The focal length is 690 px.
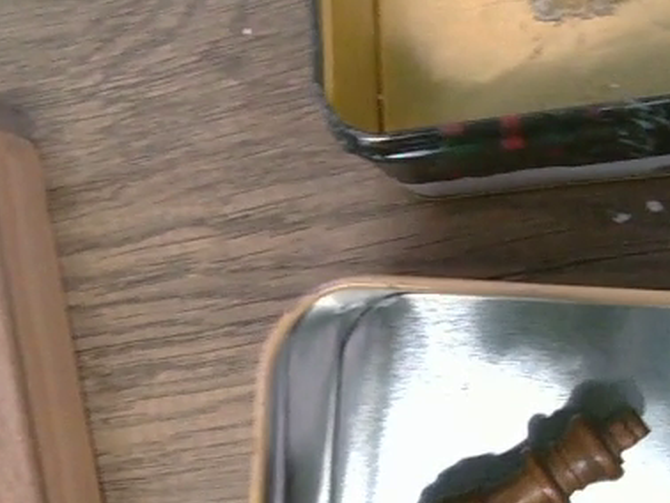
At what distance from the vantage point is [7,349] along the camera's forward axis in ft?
0.620

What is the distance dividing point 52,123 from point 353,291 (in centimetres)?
13.8

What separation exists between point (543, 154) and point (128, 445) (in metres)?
0.142

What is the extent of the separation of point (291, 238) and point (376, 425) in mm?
56

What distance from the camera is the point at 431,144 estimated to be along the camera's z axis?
0.432 feet

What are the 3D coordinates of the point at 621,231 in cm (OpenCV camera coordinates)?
(6.9, -0.5, 16.5)

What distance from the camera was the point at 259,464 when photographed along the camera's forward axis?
0.129 m

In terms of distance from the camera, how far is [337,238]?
0.188 meters

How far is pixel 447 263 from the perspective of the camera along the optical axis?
178 millimetres

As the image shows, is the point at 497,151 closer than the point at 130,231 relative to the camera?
Yes

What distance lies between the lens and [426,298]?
0.574 ft

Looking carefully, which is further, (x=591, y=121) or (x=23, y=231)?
(x=23, y=231)

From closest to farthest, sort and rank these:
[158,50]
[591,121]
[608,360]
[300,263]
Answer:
[591,121]
[608,360]
[300,263]
[158,50]

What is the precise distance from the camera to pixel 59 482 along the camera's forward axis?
0.189 meters

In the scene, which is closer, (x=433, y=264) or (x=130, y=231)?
(x=433, y=264)

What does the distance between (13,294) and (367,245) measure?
9.9 cm

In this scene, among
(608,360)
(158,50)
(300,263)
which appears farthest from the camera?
(158,50)

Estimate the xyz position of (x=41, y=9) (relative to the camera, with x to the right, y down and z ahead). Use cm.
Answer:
(-9.1, -7.5, 22.7)

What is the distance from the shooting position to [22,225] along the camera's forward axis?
0.205 meters

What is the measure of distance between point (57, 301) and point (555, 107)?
15.1 centimetres

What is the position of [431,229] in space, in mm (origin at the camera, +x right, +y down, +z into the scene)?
(25, -5, 180)

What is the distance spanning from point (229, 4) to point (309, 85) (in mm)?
36

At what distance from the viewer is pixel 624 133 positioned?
0.425ft
